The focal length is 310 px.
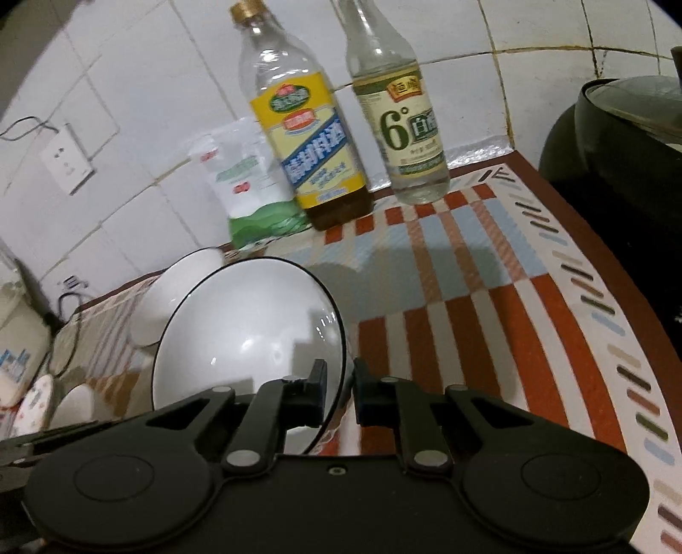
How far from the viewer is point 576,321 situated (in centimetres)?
16.4

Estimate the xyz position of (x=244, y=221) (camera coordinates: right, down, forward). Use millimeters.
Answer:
(-105, -86, 350)

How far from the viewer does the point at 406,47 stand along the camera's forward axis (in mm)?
213

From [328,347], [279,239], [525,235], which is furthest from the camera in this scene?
[279,239]

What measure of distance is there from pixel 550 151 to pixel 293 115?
30.6 cm

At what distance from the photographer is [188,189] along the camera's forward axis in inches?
14.97

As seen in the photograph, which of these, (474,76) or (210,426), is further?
(474,76)

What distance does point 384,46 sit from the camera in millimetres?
212

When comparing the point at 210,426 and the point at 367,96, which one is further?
the point at 367,96

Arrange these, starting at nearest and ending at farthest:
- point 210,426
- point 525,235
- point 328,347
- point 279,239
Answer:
point 210,426 → point 328,347 → point 525,235 → point 279,239

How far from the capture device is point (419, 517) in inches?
1.65

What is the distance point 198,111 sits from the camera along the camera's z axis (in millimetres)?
303

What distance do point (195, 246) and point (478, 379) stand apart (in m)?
0.42

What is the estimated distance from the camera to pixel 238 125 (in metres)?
0.31

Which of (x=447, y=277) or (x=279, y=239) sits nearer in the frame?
(x=447, y=277)

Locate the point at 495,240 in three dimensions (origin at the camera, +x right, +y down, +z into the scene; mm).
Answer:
(133, -47, 240)

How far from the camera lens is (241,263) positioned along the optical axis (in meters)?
0.16

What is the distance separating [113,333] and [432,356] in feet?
1.50

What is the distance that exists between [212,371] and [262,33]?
0.29 m

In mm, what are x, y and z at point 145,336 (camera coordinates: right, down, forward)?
(-183, 38, 264)

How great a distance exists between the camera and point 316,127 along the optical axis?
0.27m

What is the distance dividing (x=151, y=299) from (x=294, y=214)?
185mm

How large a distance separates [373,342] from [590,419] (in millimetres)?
154
